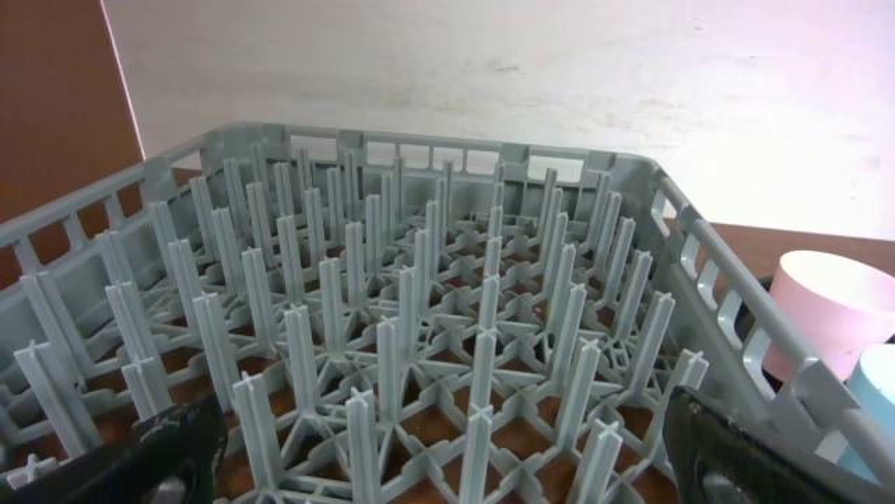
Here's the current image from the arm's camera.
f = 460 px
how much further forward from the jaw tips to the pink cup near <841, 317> Roughly 0.174 m ahead of the tips.
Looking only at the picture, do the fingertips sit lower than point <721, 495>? No.
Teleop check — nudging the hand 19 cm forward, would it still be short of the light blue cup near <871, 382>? no
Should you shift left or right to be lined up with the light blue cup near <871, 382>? Confirmed: right.
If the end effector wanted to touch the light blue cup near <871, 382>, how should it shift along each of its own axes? Shift 0.216 m right, 0.088 m down and 0.107 m forward.
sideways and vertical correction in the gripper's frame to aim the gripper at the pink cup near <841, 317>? The sideways and vertical offset from the gripper's axis to the pink cup near <841, 317> is 0.255 m right and 0.093 m down.
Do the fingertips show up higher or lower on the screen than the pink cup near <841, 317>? In the photo, the fingertips appear lower than the pink cup near <841, 317>.
